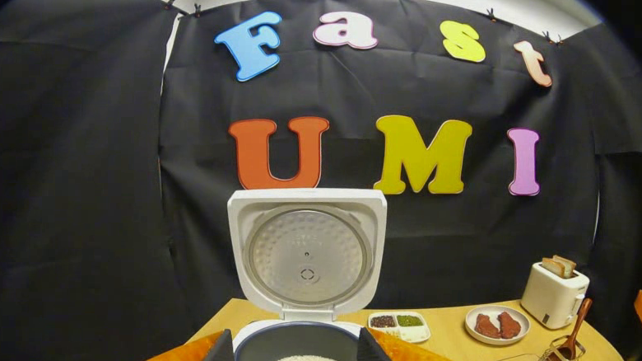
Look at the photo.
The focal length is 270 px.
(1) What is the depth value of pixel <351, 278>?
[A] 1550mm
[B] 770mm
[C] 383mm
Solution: C
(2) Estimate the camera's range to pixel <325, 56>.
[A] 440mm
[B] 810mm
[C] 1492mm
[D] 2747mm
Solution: B
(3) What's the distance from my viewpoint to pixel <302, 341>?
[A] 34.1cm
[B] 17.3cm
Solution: A
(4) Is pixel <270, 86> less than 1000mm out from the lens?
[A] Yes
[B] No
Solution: A
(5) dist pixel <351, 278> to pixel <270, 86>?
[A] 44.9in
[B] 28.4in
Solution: B
